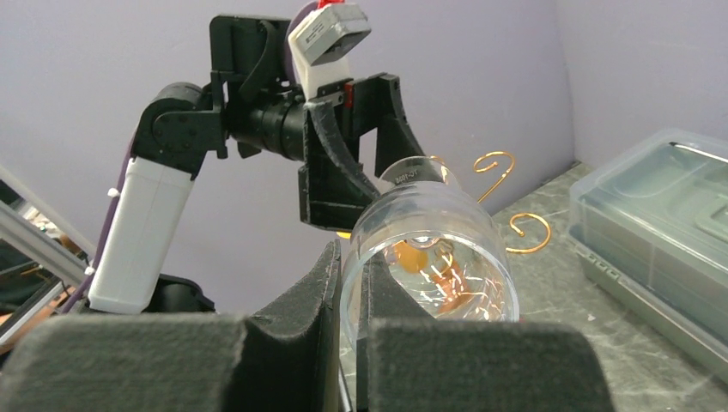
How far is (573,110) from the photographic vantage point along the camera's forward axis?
0.841m

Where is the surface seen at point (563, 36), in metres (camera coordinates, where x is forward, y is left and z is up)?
(0.746, -0.390, 0.339)

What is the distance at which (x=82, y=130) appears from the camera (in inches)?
24.03

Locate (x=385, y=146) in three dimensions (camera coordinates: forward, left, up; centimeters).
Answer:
(36.2, -1.4, 5.6)

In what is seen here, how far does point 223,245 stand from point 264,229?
0.089 meters

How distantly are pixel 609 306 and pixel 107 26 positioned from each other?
0.909 metres

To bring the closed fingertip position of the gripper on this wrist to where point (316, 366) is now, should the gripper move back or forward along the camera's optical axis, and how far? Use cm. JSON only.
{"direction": "back", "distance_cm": 9.5}

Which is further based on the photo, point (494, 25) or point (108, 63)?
point (494, 25)

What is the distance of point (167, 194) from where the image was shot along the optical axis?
354 millimetres

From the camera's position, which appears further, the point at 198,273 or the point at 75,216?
the point at 198,273

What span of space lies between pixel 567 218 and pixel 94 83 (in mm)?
903

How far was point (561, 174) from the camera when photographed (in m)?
0.923

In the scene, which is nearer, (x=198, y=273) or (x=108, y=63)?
(x=108, y=63)

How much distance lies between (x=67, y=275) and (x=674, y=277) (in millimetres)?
918

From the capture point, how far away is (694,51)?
0.525 meters

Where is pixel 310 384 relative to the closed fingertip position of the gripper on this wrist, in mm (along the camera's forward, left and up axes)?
(-94, 3, -8)

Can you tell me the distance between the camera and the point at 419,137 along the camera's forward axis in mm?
767

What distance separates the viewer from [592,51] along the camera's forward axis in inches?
27.47

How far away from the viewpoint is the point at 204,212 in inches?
28.29

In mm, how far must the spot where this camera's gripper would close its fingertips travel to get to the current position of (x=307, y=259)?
710

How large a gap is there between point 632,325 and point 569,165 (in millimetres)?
455

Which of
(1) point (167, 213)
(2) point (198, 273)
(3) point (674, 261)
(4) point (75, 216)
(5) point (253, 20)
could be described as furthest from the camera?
(2) point (198, 273)

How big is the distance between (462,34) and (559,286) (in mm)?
498

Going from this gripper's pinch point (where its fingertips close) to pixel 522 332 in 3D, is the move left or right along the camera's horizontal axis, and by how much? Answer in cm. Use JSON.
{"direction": "right", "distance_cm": 1.9}

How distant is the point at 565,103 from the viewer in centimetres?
83.3

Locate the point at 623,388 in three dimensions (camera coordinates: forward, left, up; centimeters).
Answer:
(52.0, -35.7, -26.0)

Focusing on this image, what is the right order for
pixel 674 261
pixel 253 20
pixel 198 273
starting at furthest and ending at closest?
pixel 198 273 → pixel 674 261 → pixel 253 20
